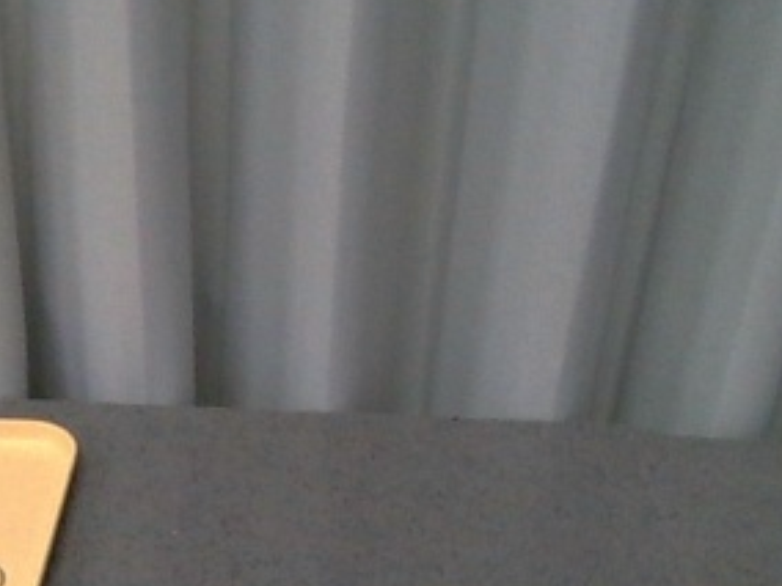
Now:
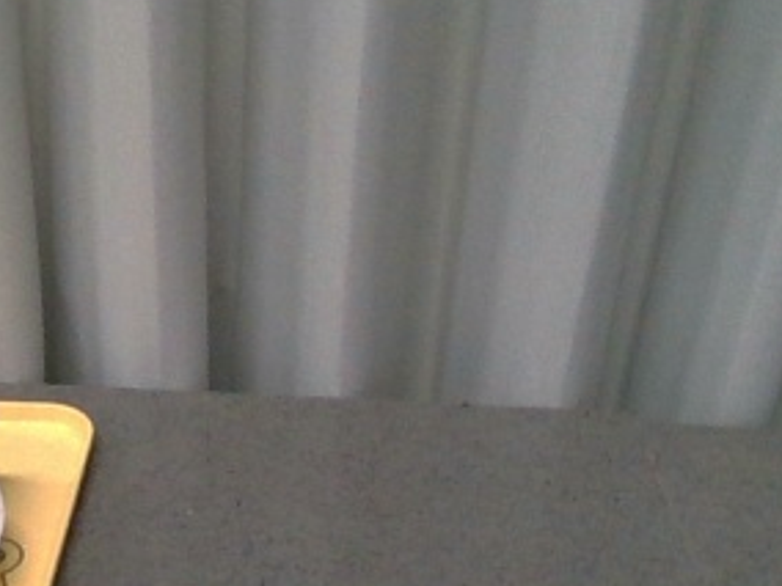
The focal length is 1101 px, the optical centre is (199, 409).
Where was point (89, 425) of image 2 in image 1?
[72, 442]
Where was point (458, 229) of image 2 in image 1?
[448, 239]
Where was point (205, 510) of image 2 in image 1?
[191, 529]
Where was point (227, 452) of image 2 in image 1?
[213, 468]
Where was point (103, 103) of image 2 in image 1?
[84, 113]
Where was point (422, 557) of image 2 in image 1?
[413, 577]
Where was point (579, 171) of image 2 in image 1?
[570, 180]
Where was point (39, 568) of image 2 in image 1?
out of view
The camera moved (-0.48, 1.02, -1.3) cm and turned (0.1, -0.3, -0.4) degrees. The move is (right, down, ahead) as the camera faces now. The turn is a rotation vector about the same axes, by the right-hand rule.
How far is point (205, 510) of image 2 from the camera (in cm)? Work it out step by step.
In image 1: (191, 529)
Lens distortion: small
Without the rotation = (191, 529) rotated by (-0.1, 0.3, 0.4) degrees = (196, 531)
Disparity in y = 531 - 510 = 21 px
Pixels from centre = 531 - 409 = 122 px
Depth = (focal length * move down - pixels from centre * move ahead) / disparity = (1101 * 1.02 - 122 * (-1.3)) / 21 = (1123.02 - (-158.6)) / 21 = 1281.62 / 21 = 61.0 cm
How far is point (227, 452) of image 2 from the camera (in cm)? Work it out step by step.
In image 1: (213, 468)
Lens distortion: small
Without the rotation = (213, 468) rotated by (-0.1, 0.3, 0.4) degrees = (218, 470)
Disparity in y = 470 - 452 = 18 px
Pixels from centre = 470 - 409 = 61 px
Depth = (focal length * move down - pixels from centre * move ahead) / disparity = (1101 * 1.02 - 61 * (-1.3)) / 18 = (1123.02 - (-79.3)) / 18 = 1202.32 / 18 = 66.8 cm
